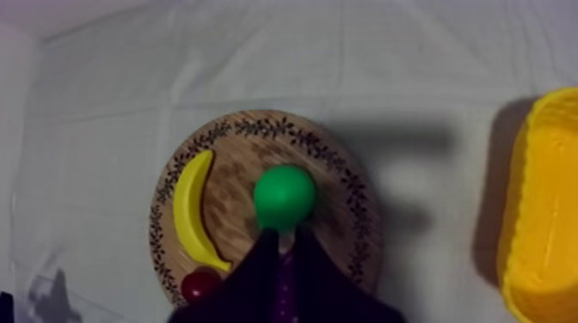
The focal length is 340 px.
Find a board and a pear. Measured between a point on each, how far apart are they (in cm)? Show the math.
Board: pixel (258, 127), depth ~ 39.8 cm
Pear: pixel (284, 197), depth ~ 33.0 cm
Difference in the image plane ~ 8.3 cm
Depth difference = 39.8 - 33.0 = 6.8 cm
Distance = sqrt(difference in the image plane**2 + depth difference**2) = sqrt(8.3**2 + 6.8**2) = 10.7 cm
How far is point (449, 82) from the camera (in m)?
0.348
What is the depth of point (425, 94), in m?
0.355
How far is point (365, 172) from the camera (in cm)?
36.4
